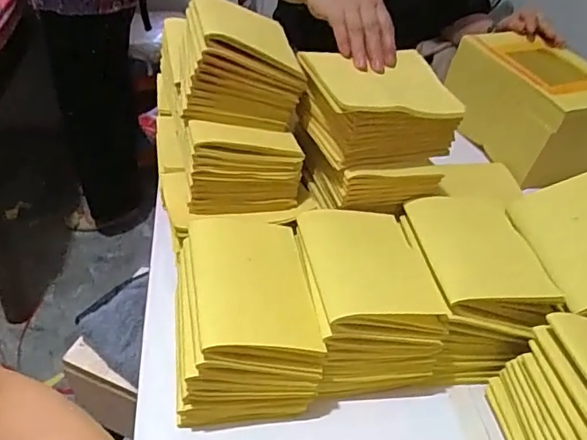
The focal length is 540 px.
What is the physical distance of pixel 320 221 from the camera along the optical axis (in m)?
0.592

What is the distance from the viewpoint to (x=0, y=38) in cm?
120.8

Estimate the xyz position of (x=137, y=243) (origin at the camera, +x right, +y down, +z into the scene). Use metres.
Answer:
(-0.554, 0.082, 1.924)

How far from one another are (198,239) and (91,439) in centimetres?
28.9

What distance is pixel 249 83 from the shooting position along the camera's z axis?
572 millimetres

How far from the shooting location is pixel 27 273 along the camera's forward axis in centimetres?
173.2

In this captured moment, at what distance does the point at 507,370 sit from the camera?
0.525 meters

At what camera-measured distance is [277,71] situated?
1.866 feet

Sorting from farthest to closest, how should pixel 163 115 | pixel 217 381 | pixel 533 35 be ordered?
pixel 533 35 > pixel 163 115 > pixel 217 381

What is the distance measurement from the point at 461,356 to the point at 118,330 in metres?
0.491

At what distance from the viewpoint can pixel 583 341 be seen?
0.479 m

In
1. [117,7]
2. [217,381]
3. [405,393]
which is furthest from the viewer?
[117,7]

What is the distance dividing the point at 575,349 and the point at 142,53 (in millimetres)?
1731

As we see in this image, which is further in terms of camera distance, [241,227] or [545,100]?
[545,100]

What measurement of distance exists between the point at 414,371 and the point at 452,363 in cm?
4.5

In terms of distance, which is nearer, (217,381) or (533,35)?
(217,381)

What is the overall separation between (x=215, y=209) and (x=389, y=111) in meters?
0.211

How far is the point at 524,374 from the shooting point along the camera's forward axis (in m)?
0.504

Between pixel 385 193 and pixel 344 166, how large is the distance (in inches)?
2.40

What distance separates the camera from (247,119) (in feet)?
1.963

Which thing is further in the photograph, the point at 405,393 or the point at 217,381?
the point at 405,393

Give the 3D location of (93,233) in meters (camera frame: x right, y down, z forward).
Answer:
(-0.731, 0.050, 1.975)

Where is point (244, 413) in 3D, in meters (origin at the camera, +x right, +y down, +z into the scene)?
(-0.044, 0.175, 0.491)
